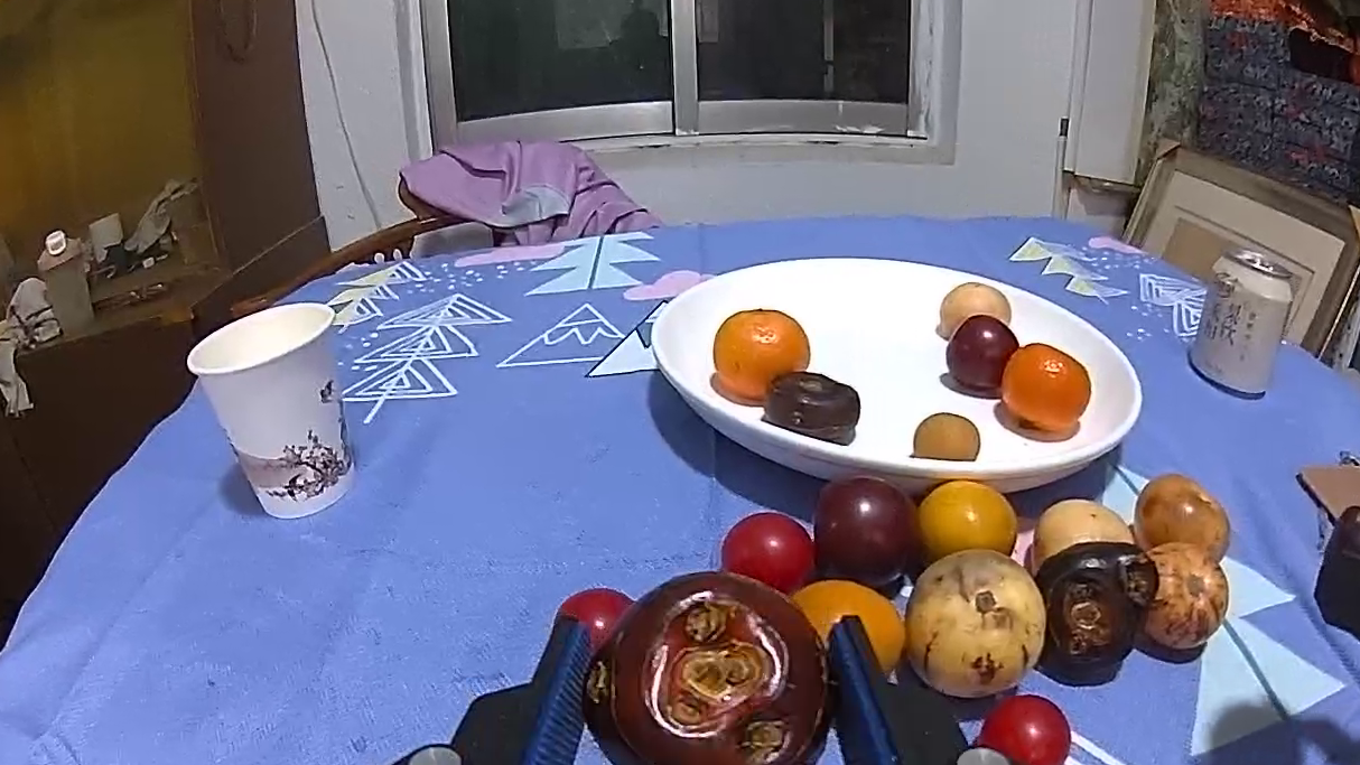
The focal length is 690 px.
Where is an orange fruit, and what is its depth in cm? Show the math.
Pixel: (757, 346)
Opposite edges: (717, 380), (795, 321)
Apparent size = √((795 − 717)² + (380 − 321)²) = 98 px
True size ≈ 4.7 cm
Depth = focal length × true size ÷ apparent size = 690 × 4.7 ÷ 98 = 33.1 cm
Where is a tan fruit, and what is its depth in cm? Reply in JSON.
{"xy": [975, 625], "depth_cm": 18.0}
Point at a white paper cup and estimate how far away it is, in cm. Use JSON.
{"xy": [266, 372], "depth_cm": 23.7}
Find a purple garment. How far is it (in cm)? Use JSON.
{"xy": [477, 185], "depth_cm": 104.8}
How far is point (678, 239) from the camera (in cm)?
58.1
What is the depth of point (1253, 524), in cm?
25.4
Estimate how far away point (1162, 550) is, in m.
0.21
